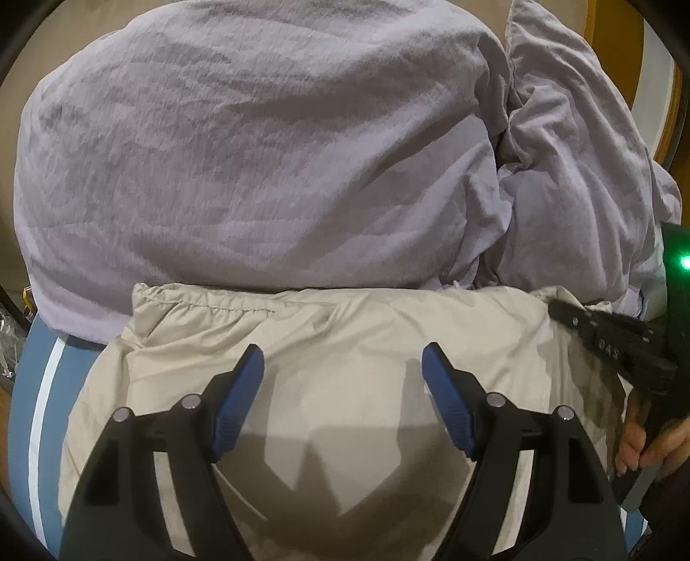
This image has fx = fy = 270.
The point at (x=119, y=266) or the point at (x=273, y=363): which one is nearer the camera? The point at (x=273, y=363).
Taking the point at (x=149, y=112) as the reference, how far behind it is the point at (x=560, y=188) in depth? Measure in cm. 6.2 centimetres.
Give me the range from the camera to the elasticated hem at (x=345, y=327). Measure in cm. 15.5 centimetres.
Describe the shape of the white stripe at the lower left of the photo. It is a long, narrow band that curves slightly.
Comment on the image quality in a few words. Slightly grainy, with wide-angle distortion.
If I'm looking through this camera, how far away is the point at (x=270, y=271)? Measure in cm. 18.0 centimetres.
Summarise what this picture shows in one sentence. A gripper's two dark jaws with blue pads reach over a cream cloth lying in front of a large piece of lavender-grey fabric, while a hand and another black device holding the cloth appear at the right.
